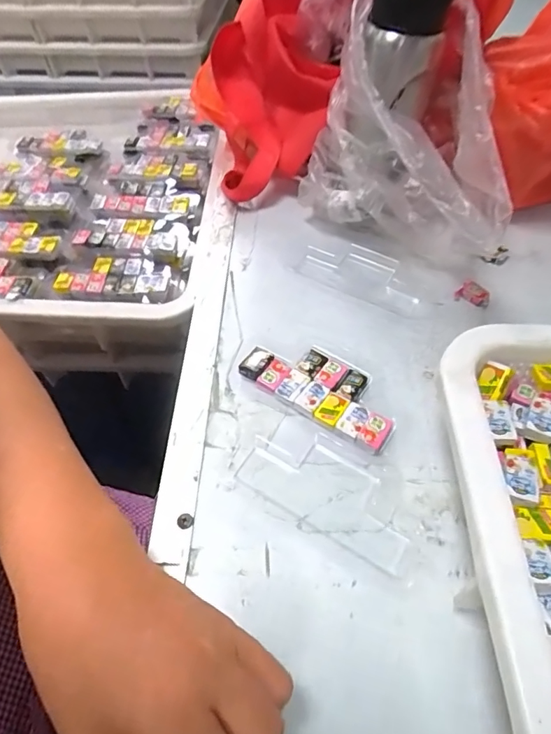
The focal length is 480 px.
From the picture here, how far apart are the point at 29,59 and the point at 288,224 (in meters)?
0.781

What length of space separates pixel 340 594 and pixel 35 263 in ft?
1.535

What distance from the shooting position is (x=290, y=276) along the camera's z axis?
1.455 feet

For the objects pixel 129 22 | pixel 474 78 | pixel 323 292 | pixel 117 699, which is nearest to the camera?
pixel 117 699

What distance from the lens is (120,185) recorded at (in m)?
0.607

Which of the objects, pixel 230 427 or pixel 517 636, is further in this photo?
pixel 230 427

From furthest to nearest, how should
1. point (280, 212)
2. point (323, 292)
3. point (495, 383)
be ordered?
point (280, 212)
point (323, 292)
point (495, 383)

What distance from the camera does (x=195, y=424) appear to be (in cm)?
34.6

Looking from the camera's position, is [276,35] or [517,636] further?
[276,35]

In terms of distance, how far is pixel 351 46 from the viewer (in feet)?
1.215

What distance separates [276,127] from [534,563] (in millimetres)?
463

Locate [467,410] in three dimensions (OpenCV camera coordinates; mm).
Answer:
(110, 25, 276)

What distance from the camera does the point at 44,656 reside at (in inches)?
7.60

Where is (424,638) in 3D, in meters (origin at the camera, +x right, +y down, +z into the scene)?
(0.080, 0.147, 0.261)

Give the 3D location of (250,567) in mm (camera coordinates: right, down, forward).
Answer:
(-15, 119, 284)

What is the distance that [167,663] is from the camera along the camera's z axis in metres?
0.190

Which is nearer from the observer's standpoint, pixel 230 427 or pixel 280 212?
pixel 230 427

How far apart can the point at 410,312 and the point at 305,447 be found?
0.161 meters

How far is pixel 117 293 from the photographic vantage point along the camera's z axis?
1.653ft

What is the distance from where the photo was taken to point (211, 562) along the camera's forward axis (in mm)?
286

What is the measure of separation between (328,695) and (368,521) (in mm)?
95

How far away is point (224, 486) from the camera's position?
31.5 cm

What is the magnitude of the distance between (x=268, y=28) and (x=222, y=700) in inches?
21.19
